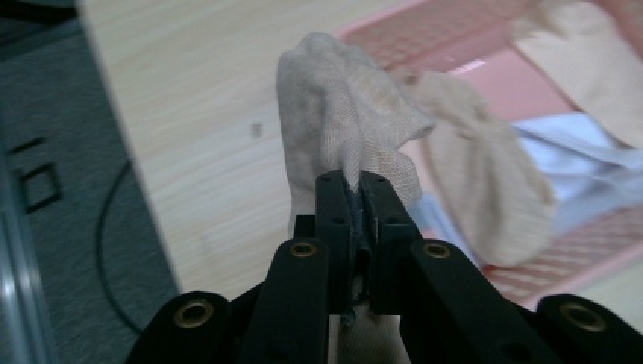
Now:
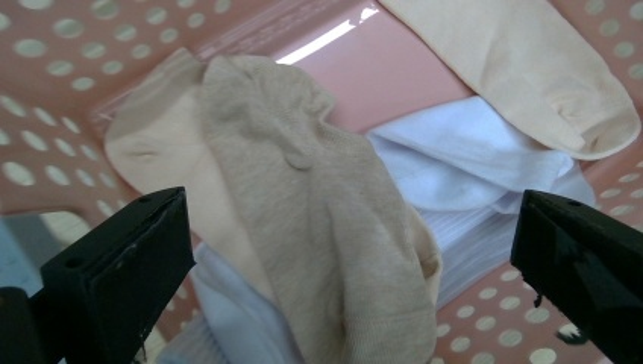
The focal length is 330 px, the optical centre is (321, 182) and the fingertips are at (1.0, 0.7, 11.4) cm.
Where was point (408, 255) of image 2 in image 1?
[534, 190]
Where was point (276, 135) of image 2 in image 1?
[455, 117]
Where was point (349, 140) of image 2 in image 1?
[499, 124]
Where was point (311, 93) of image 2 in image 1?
[475, 96]
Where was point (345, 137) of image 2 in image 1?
[496, 122]
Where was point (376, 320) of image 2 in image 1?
[518, 213]
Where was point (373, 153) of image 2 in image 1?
[512, 133]
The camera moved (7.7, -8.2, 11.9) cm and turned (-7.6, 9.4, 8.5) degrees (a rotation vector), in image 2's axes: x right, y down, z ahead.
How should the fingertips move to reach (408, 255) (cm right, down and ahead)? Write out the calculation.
In image 1: (534, 190)
Lens distortion: small
Corrected for the turn = (534, 190) rotated by (7.6, -9.4, -8.5) degrees = (462, 122)
Parallax in y = 122 - 255 = -133 px
Pixels from centre = 122 - 182 = -60 px
Depth = (focal length · move down - pixels from centre · move ahead) / parallax = (330 · (-8.2) - (-60) · 11.9) / (-133) = (-2706 - (-714)) / (-133) = -1992 / (-133) = 15.0 cm
Right of the camera = (x - centre x) · depth / focal length = (408 - 321) · 15.0 / 330 = 4.0 cm
Down from the camera = (y - centre y) · depth / focal length = (255 - 182) · 15.0 / 330 = 3.3 cm
From the fingertips = (right, down, depth) - fingertips = (4.0, 3.3, 15.0) - (1.0, 0.7, 11.4) = (3.0, 2.6, 3.6) cm
Between the fingers? no
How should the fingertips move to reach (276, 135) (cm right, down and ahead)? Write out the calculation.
In image 1: (455, 117)
Lens distortion: small
Corrected for the turn = (455, 117) rotated by (7.6, -9.4, -8.5) degrees = (385, 59)
Parallax in x = 385 - 276 = 109 px
Pixels from centre = 385 - 321 = 64 px
Depth = (focal length · move right - pixels from centre · move ahead) / parallax = (330 · 7.7 - 64 · 11.9) / 109 = (2541 - 761.6) / 109 = 1779.4 / 109 = 16.3 cm
Right of the camera = (x - centre x) · depth / focal length = (276 - 321) · 16.3 / 330 = -2.2 cm
Down from the camera = (y - centre y) · depth / focal length = (135 - 182) · 16.3 / 330 = -2.3 cm
From the fingertips = (right, down, depth) - fingertips = (-2.2, -2.3, 16.3) - (1.0, 0.7, 11.4) = (-3.2, -3.0, 4.9) cm
Between the fingers? no
